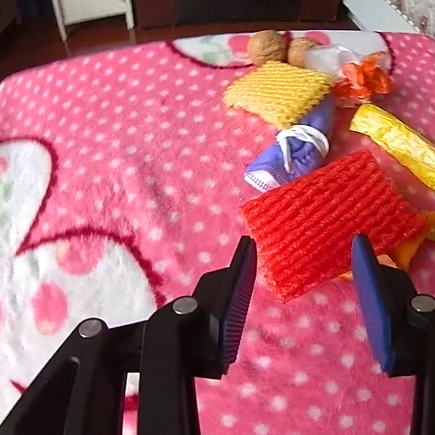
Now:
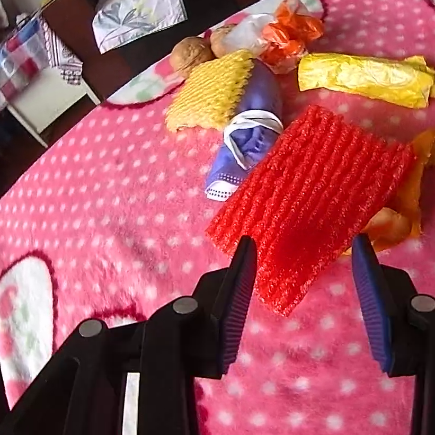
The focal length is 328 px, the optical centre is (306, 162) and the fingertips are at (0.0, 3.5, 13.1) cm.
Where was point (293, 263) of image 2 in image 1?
[308, 265]
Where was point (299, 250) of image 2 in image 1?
[317, 257]
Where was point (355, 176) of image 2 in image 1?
[378, 221]
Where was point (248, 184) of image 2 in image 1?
[293, 187]
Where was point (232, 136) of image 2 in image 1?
[287, 140]
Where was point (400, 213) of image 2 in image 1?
[395, 263]
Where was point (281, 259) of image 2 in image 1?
[299, 257]
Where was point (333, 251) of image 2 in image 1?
[341, 269]
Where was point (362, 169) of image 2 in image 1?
[384, 218]
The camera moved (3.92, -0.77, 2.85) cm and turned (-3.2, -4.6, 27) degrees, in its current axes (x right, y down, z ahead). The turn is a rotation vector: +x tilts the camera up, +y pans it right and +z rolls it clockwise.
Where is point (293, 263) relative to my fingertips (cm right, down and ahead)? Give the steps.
Same point in image 1: (308, 265)
Lens distortion: small
Without the rotation = (308, 265) rotated by (3.2, 4.6, -27) degrees = (375, 229)
Shift in x = 375 - 293 = 82 px
Pixels from centre = 375 - 306 = 69 px
Depth = (focal length × move right - pixels from centre × move ahead) / shift = (328 × 3.92 - 69 × 2.85) / 82 = (1285.76 - 196.65) / 82 = 1089.11 / 82 = 13.3 cm
Right of the camera ≈ -0.6 cm
Down from the camera ≈ 4.3 cm
From the fingertips = (right, down, depth) - fingertips = (-0.6, 4.3, 13.3) - (0.0, 3.5, 13.1) = (-0.6, 0.8, 0.2) cm
Would closing now pinch that exact spot? yes
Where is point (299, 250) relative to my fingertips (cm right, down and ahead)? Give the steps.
Same point in image 1: (317, 257)
Lens distortion: small
Without the rotation = (317, 257) rotated by (3.2, 4.6, -27) degrees = (380, 218)
Shift in x = 380 - 299 = 81 px
Pixels from centre = 380 - 306 = 74 px
Depth = (focal length × move right - pixels from centre × move ahead) / shift = (328 × 3.92 - 74 × 2.85) / 81 = (1285.76 - 210.9) / 81 = 1074.86 / 81 = 13.3 cm
Right of the camera = (x - centre x) × depth / focal length = (299 - 306) × 13.3 / 328 = -0.3 cm
Down from the camera = (y - centre y) × depth / focal length = (250 - 162) × 13.3 / 328 = 3.6 cm
From the fingertips = (right, down, depth) - fingertips = (-0.3, 3.6, 13.3) - (0.0, 3.5, 13.1) = (-0.3, 0.1, 0.2) cm
Would closing now pinch that exact spot? yes
